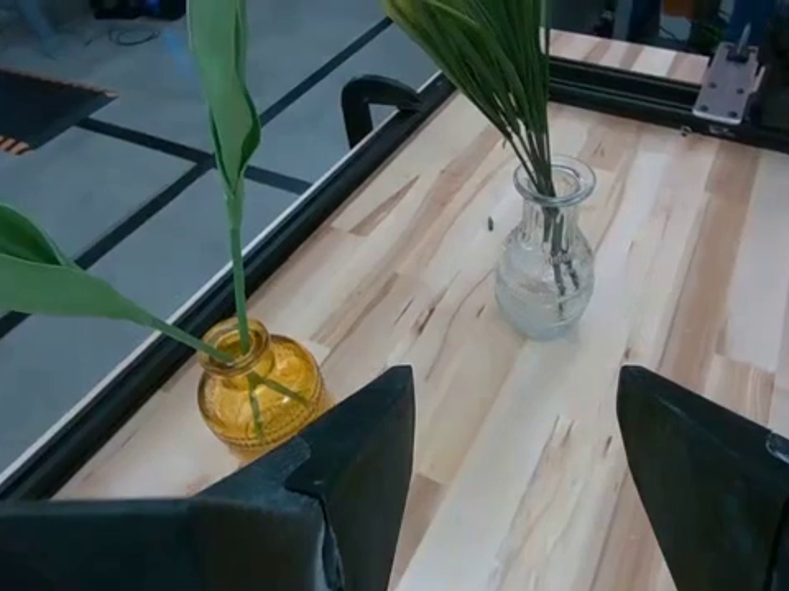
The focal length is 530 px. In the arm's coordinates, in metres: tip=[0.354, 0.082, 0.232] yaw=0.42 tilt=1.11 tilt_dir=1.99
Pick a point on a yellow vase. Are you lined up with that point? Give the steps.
Yellow vase: pixel (258, 389)
Spot straight below the gripper: below the image
Error right in the image ~ -0.117 m
Error up in the image ~ 0.093 m
Image right, in the arm's axes = (cos(yaw), sin(yaw)) = (cos(0.42), sin(0.42)) = (0.913, 0.408)
Image up, in the arm's axes = (-sin(yaw), cos(yaw)) = (-0.408, 0.913)
Move = error right * image right + error up * image up = -0.117 * (0.913, 0.408) + 0.093 * (-0.408, 0.913) = (-0.145, 0.037) m
Target = tip + move = (0.354, 0.082) + (-0.145, 0.037) = (0.209, 0.119) m
Length of the move = sqrt((-0.145)**2 + 0.037**2) = 0.150 m
Lined up (within 0.02 m)? 0.150 >= 0.02, so no
